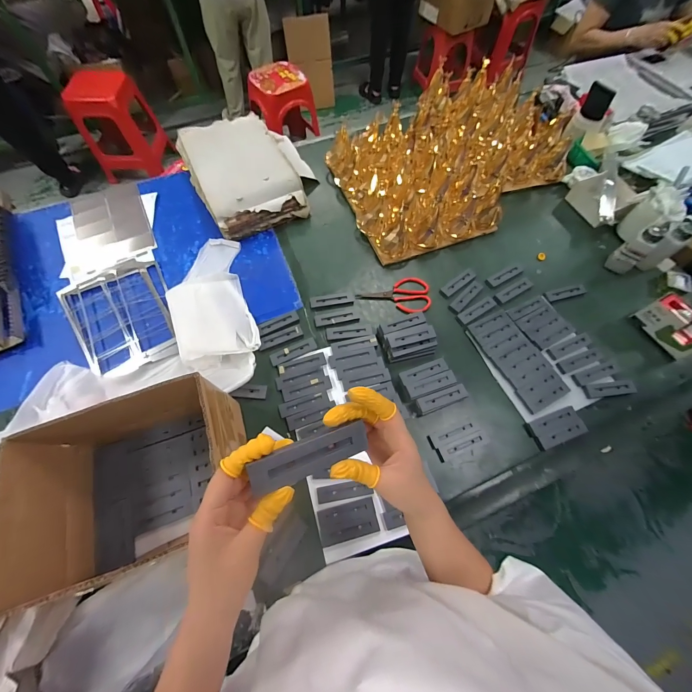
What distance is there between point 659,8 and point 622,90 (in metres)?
0.294

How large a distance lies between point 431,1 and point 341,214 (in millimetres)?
1949

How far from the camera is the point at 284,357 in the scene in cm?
69.8

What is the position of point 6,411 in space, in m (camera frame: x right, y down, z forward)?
(-0.736, 0.142, 0.656)

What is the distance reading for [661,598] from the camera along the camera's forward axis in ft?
3.750

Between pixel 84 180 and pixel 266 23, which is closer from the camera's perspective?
pixel 266 23

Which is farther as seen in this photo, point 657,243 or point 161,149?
point 161,149

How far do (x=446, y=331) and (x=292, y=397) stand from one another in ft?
1.301

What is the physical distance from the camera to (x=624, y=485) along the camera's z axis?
1224 mm

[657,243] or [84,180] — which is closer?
[657,243]

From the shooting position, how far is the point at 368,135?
915 mm

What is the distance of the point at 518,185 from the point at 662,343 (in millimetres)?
569

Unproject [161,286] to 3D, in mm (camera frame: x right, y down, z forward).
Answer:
(-466, -151, 766)

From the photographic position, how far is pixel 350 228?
873 mm

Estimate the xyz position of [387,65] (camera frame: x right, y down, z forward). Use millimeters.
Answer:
(289, -1939, 2088)

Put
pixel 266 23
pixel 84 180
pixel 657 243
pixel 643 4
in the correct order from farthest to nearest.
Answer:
pixel 84 180 → pixel 266 23 → pixel 643 4 → pixel 657 243

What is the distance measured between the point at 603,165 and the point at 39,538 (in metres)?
1.555

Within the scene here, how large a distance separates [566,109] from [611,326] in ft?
2.480

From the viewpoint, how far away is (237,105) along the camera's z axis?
2051 millimetres

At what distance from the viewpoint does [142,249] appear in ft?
2.708

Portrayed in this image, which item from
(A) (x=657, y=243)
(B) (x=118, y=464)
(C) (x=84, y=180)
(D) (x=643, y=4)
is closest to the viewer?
(B) (x=118, y=464)

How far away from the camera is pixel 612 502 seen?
1204 millimetres

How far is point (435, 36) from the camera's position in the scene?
1.888 m
